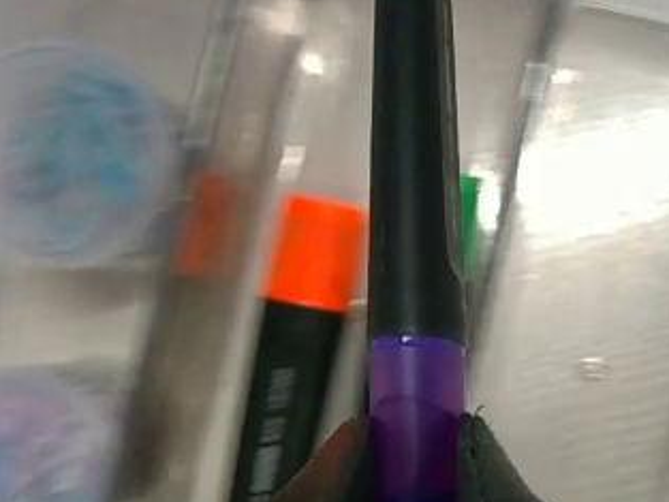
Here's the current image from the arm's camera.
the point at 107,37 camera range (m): 0.294
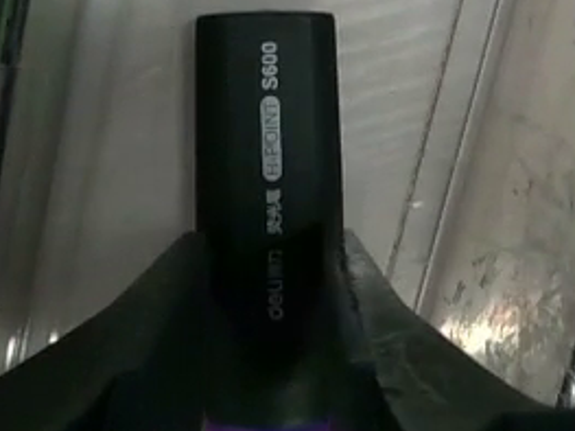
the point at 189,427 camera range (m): 0.121
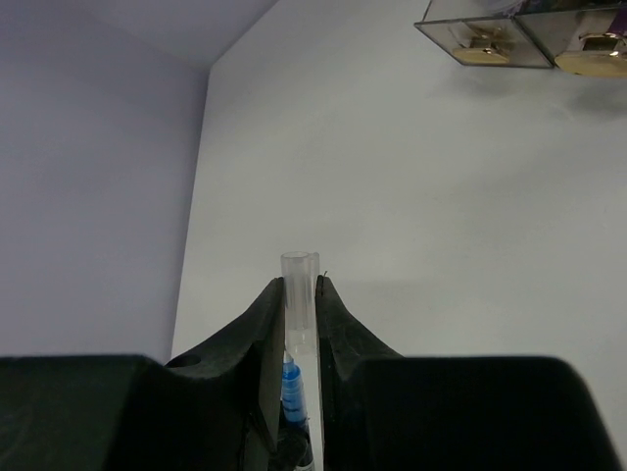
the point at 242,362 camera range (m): 0.072
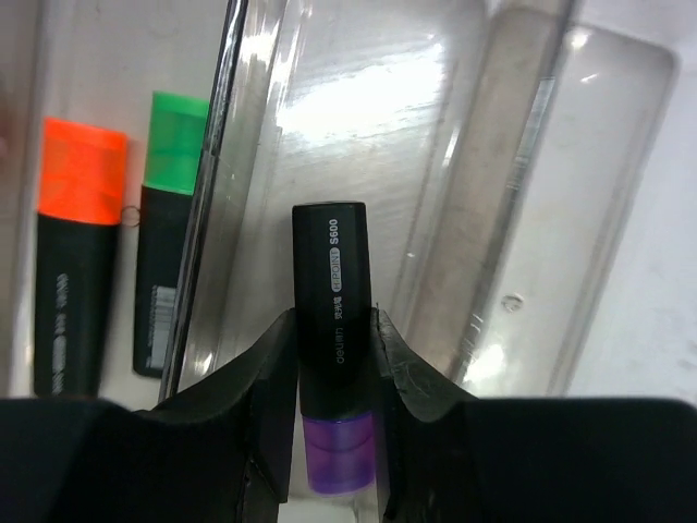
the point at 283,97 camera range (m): 0.159
